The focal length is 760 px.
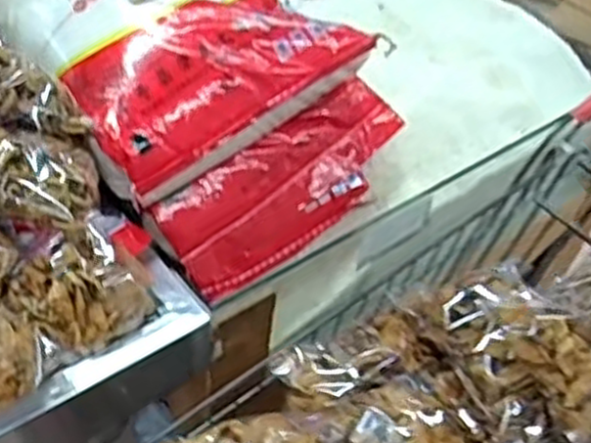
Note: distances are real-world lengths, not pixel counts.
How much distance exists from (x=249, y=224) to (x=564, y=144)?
0.363 meters

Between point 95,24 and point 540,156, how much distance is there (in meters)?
0.539

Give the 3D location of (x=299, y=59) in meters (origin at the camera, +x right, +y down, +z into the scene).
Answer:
(-0.002, -0.174, 0.860)

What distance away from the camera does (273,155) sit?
0.907m

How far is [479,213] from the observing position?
96.9 cm

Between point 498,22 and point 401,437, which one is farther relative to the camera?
point 498,22

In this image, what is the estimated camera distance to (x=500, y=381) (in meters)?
0.776

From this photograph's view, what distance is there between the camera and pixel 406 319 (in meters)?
0.870

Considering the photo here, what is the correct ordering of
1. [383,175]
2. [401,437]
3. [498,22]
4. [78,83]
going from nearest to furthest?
1. [401,437]
2. [78,83]
3. [383,175]
4. [498,22]

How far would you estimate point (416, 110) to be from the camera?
1.098 meters

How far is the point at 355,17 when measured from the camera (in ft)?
4.100

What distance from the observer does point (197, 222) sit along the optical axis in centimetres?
87.6

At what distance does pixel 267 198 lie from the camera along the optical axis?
0.924 metres

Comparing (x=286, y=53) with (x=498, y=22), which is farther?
(x=498, y=22)

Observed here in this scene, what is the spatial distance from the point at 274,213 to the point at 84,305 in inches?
11.74

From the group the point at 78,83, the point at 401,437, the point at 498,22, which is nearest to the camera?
the point at 401,437

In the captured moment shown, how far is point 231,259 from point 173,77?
0.252m

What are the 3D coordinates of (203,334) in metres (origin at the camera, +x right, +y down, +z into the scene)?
(-0.098, 0.118, 0.789)

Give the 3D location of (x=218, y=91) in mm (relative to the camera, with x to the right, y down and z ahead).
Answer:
(-84, -136, 806)

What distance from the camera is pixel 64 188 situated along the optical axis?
2.263 feet

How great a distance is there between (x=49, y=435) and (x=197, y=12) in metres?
0.694

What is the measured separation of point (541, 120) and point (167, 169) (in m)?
0.600
